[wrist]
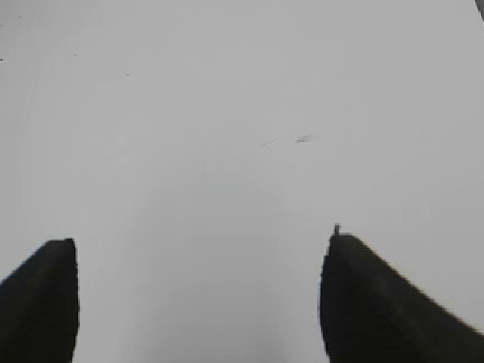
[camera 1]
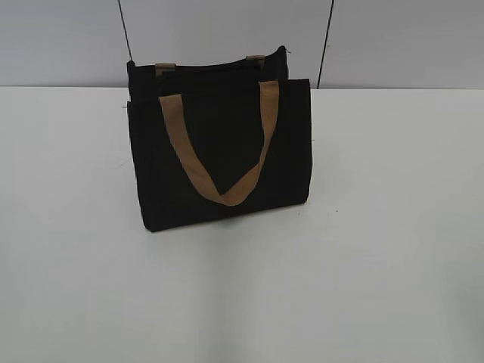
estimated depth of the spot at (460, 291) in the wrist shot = 33.9 centimetres
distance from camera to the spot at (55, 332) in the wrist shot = 10.1 centimetres
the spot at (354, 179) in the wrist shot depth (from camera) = 37.4 centimetres
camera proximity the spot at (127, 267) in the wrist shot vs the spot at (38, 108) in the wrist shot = The spot at (127, 267) in the wrist shot
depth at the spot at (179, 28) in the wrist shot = 43.3 centimetres
